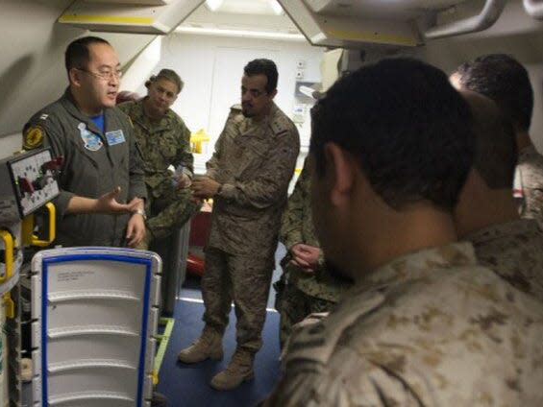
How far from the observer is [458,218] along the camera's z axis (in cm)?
119

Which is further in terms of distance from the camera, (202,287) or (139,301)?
(202,287)

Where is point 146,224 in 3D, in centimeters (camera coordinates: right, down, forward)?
(-75, 12, 302)

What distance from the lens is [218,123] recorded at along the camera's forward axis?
6.62 m

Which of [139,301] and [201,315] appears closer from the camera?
[139,301]

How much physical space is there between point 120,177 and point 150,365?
0.89 metres

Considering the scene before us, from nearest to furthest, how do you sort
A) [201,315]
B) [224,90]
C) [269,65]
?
1. [269,65]
2. [201,315]
3. [224,90]

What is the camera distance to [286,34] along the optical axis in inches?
232

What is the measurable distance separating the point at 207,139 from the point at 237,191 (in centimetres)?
305

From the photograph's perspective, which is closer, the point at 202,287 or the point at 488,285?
the point at 488,285

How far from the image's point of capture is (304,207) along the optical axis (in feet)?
8.47

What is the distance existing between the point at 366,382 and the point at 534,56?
55.3 inches

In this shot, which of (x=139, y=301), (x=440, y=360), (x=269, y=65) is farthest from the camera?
(x=269, y=65)

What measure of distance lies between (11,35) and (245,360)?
2015 mm

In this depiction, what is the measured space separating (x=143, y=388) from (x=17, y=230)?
0.90 meters

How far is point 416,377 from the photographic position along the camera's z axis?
0.63 meters

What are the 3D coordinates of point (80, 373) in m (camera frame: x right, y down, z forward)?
(-0.78, 0.70, 2.05)

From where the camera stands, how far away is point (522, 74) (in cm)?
148

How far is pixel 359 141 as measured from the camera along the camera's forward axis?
745 millimetres

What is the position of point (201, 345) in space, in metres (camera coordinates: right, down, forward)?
(-0.43, 0.86, 3.05)

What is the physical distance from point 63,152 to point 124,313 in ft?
2.44

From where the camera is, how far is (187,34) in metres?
6.28

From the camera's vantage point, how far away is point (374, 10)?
2.53 meters
